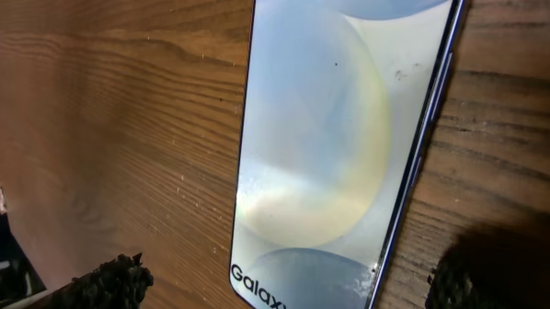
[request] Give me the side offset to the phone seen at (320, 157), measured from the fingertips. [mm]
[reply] 11 mm right.
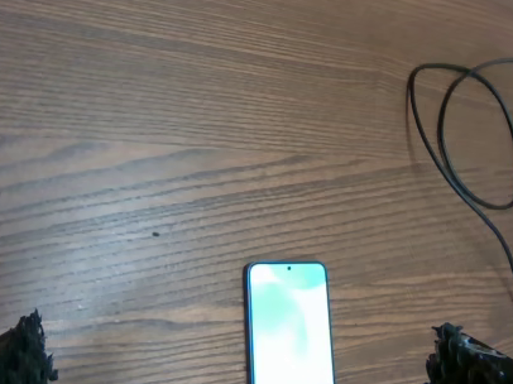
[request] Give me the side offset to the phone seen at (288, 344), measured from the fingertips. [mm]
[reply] 34 mm right.
